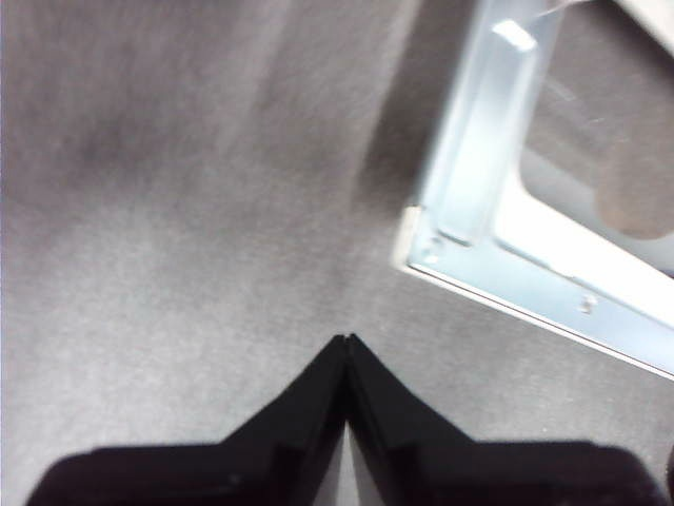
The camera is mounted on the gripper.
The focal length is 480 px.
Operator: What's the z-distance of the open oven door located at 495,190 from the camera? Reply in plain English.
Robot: I'd say 15.8cm.
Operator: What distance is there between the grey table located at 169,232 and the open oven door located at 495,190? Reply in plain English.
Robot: ~11.0cm
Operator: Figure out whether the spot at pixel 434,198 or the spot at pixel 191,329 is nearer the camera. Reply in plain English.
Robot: The spot at pixel 434,198 is closest.
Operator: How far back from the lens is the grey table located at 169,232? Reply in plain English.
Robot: The grey table located at 169,232 sits about 16.3cm away.
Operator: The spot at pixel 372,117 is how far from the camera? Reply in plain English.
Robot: Looks like 19.1cm.
